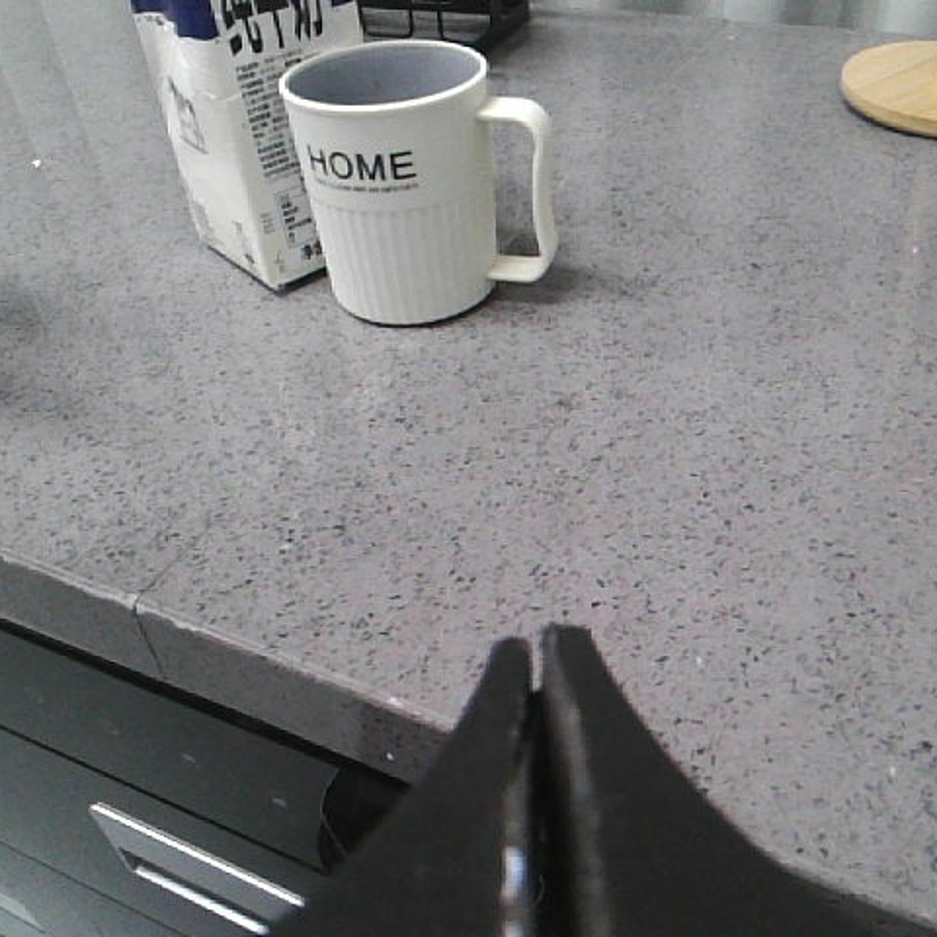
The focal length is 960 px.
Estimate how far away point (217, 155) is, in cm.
40.8
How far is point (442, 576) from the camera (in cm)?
30.3
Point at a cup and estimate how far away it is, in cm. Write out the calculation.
Location: (405, 186)
Endpoints: (397, 40), (468, 308)
Size in the image = √((468 − 397)² + (308 − 40)²) = 277 px
True size ≈ 11.6 cm
Depth = focal length × true size ÷ size in the image = 960 × 11.6 ÷ 277 = 40.2 cm
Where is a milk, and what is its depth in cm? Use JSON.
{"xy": [229, 137], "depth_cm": 39.3}
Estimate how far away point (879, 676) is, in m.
0.267
